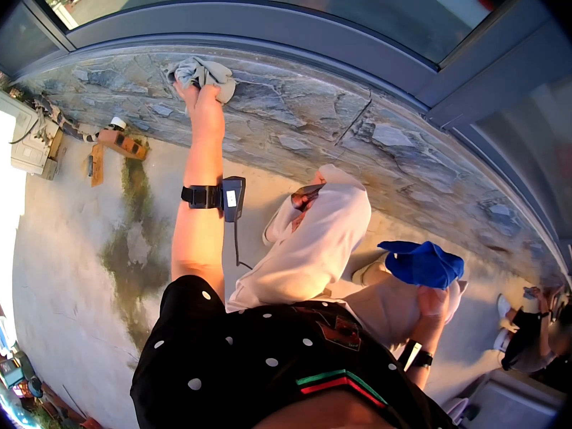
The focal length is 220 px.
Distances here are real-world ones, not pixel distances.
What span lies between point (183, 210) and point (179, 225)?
0.99 inches

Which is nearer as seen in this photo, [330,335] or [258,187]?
[330,335]

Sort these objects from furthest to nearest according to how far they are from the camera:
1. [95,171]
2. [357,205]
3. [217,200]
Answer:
[95,171] → [357,205] → [217,200]

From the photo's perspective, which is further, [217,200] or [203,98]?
[217,200]

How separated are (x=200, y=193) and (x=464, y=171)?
0.495 meters

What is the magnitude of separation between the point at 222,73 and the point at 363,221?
0.380m

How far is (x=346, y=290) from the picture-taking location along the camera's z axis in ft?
2.774

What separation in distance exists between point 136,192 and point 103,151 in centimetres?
33.8

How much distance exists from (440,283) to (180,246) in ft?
1.573

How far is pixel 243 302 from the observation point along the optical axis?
43.1 cm

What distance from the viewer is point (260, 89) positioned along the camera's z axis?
1.102 ft

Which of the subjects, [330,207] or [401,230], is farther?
[401,230]

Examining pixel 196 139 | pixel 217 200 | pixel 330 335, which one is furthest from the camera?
pixel 217 200

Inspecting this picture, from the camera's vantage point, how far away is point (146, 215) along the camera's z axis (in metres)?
0.819

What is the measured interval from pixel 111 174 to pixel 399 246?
116.7 cm

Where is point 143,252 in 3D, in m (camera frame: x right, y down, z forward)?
(-0.617, 0.166, 0.805)

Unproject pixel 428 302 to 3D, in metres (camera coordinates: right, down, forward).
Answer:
(0.331, 0.203, 0.403)

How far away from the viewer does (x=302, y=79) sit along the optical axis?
0.928ft

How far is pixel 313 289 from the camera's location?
42.8 cm

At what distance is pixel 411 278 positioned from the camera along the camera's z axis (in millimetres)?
399

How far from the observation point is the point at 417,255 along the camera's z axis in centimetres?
39.4

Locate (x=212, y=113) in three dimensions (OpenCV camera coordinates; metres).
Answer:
(-0.106, -0.147, 0.283)

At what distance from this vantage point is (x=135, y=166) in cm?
81.8
